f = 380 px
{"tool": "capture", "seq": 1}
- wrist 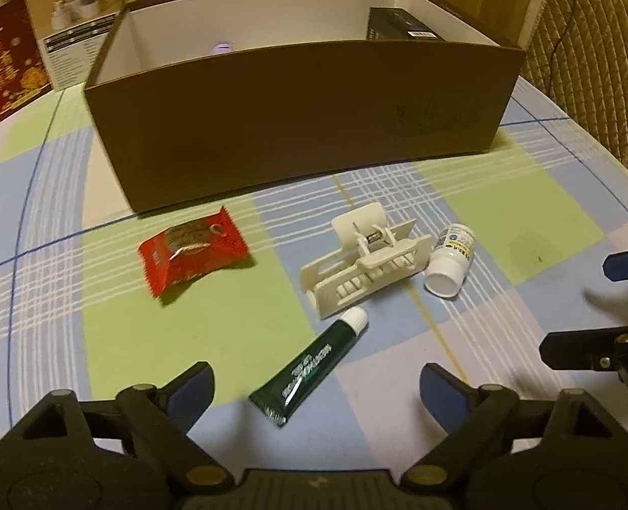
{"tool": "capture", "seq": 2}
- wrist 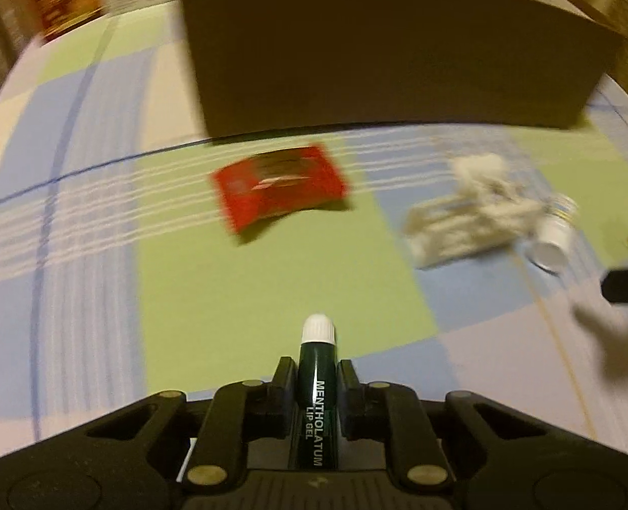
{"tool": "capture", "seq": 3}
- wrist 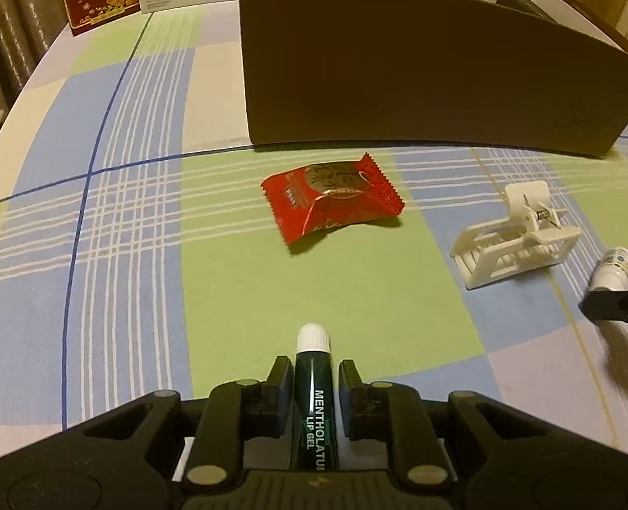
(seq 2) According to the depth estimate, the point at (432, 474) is 57 mm from the camera.
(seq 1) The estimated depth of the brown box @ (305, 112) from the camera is 251 mm.
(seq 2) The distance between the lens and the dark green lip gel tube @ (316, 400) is 127 mm.
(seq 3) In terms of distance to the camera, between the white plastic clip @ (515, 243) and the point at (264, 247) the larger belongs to the point at (264, 247).
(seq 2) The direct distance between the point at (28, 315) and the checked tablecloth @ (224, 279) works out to 128 mm.
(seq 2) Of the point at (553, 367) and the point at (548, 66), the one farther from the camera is the point at (548, 66).
